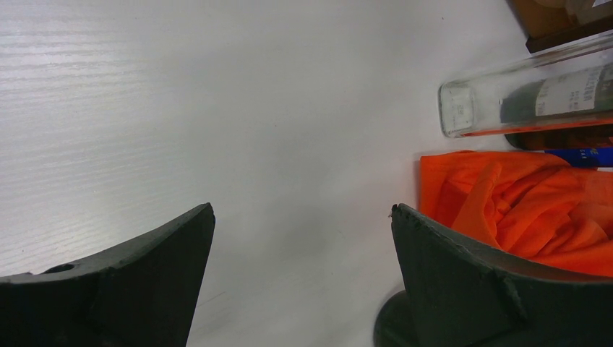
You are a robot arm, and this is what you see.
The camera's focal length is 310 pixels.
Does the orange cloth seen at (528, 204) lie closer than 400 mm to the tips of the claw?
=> Yes.
